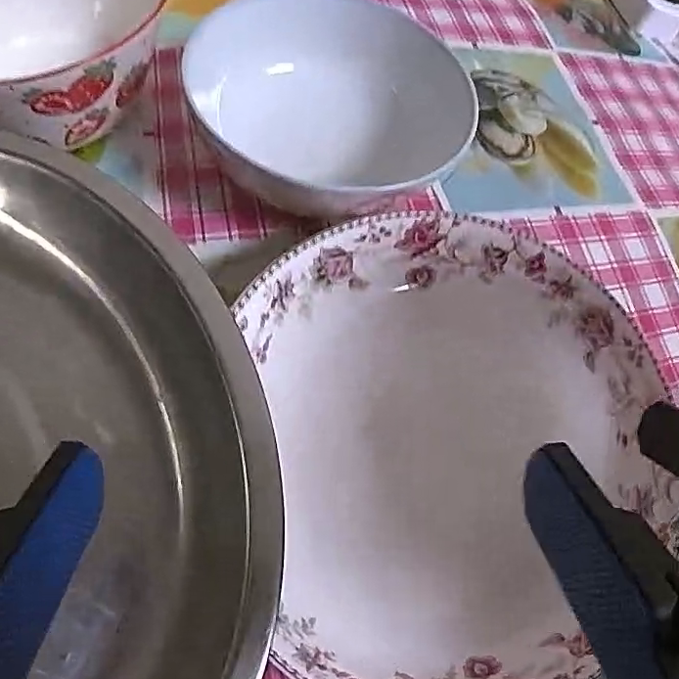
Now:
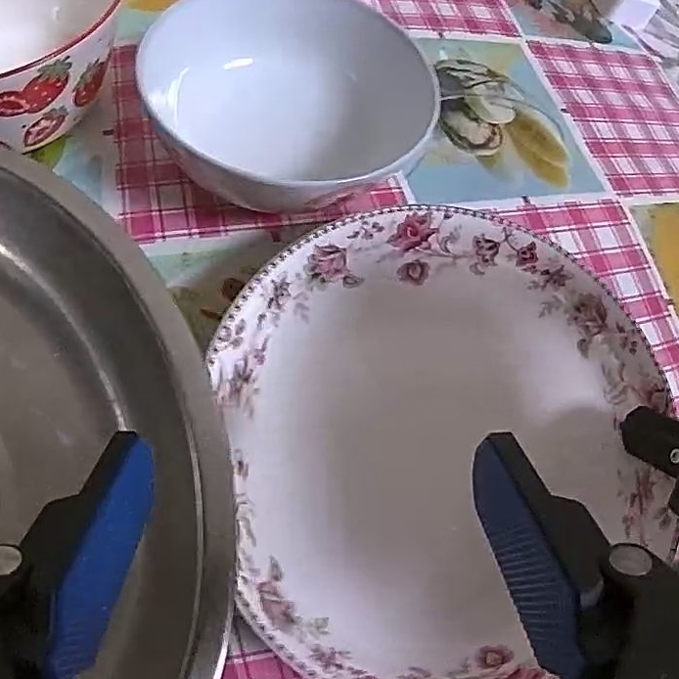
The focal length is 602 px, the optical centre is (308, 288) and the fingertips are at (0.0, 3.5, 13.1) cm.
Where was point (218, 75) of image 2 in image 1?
[260, 80]
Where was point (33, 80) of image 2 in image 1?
[78, 80]
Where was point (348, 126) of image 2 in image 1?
[388, 134]
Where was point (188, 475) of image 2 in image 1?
[236, 475]
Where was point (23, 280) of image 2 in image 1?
[69, 276]
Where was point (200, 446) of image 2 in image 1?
[248, 447]
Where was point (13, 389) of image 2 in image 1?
[55, 385]
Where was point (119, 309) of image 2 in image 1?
[168, 308]
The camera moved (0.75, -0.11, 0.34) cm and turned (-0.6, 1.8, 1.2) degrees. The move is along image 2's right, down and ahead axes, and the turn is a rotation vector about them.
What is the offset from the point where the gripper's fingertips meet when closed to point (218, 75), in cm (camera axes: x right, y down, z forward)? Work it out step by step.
Same point in image 1: (260, 80)
Lens distortion: too large to triangulate
Depth by eye ≈ 24.0 cm
Right of the camera ≈ -3.8 cm
Down from the camera ≈ -8.9 cm
Offset = (right, down, depth) − fingertips = (-3.8, -8.9, 24.0) − (0.0, 3.5, 13.1) = (-3.8, -12.4, 10.9) cm
Is that point where the fingertips would close? no
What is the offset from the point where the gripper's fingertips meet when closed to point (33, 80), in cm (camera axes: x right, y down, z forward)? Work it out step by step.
Same point in image 1: (78, 80)
Lens distortion: too large to triangulate
Depth by eye ≈ 19.0 cm
Right of the camera ≈ -9.8 cm
Down from the camera ≈ -7.4 cm
Offset = (right, down, depth) − fingertips = (-9.8, -7.4, 19.0) − (0.0, 3.5, 13.1) = (-9.8, -10.9, 5.9) cm
Is that point where the fingertips would close? no
